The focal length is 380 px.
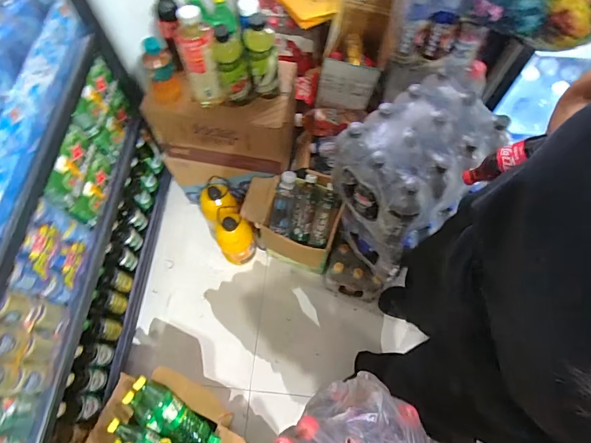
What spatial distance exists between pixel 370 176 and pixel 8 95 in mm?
681

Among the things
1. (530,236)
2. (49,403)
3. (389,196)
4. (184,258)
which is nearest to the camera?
(530,236)

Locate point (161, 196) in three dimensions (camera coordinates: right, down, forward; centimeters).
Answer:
(-52.1, -9.6, 148.7)

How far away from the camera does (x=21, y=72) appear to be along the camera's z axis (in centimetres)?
69.6

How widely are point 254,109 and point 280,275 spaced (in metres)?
0.65

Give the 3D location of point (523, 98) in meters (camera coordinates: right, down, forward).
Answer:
(0.747, -0.403, 1.245)

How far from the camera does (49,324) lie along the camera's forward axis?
86.2 centimetres

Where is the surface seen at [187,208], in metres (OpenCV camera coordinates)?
(-0.424, -0.052, 1.504)

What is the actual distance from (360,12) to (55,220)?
0.98m

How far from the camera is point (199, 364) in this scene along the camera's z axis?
1.27m

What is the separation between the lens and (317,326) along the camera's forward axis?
4.365 ft

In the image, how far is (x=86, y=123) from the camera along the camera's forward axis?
914 millimetres

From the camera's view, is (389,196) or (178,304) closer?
(389,196)

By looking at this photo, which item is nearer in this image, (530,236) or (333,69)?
(530,236)

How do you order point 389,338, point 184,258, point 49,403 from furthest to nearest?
point 184,258 → point 389,338 → point 49,403

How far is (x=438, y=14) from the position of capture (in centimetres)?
79.3

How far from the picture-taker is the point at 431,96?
789mm

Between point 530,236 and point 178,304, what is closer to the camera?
point 530,236

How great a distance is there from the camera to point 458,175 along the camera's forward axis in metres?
0.76

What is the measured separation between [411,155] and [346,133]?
135mm

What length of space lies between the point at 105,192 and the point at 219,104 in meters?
0.38

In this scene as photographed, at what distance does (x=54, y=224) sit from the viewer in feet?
2.72

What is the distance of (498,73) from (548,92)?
351 millimetres
